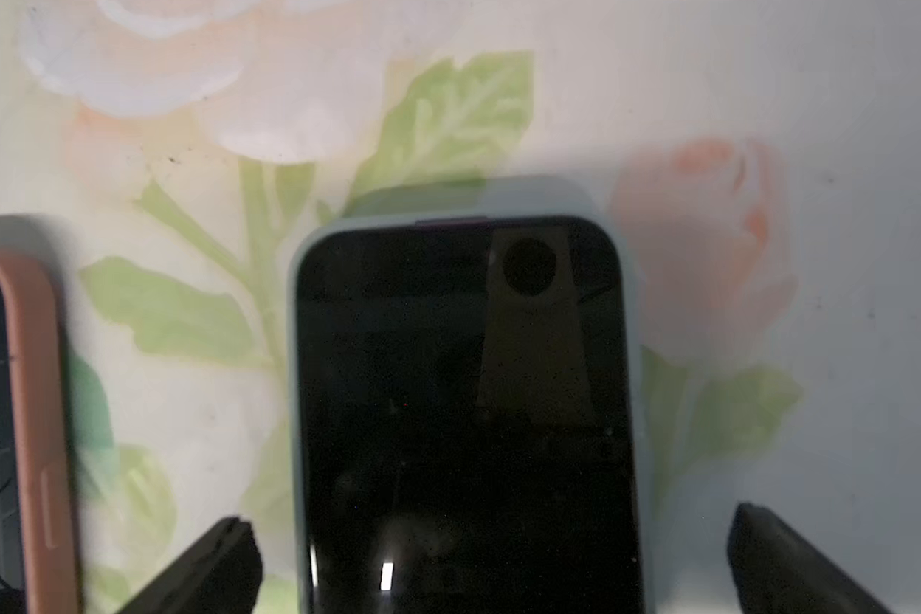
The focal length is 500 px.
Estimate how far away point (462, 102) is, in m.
0.118
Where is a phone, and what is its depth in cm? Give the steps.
Pixel: (471, 476)
Edges: (294, 452), (633, 442)
Size in the image = sqrt((633 - 294)**2 + (452 - 442)**2) = 339 px
Actual size ~ 7.0 cm
Distance = focal length * actual size / size in the image = 500 * 7.0 / 339 = 10.3 cm
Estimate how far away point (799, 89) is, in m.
0.113
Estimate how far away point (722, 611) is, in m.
0.110
